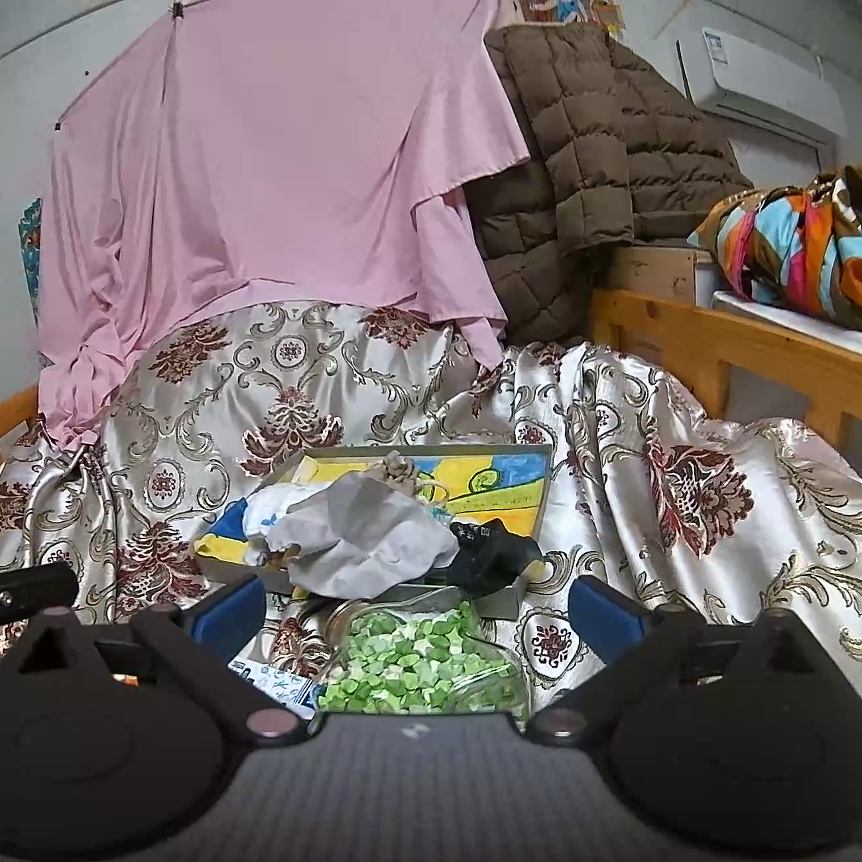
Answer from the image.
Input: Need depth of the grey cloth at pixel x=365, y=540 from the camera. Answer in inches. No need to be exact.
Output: 16 in
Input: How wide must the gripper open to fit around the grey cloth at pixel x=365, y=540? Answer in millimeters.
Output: 129 mm
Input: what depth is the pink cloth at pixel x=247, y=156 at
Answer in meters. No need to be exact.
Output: 0.94 m
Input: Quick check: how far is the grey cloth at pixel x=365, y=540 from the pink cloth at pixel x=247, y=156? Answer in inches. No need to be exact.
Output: 40 in
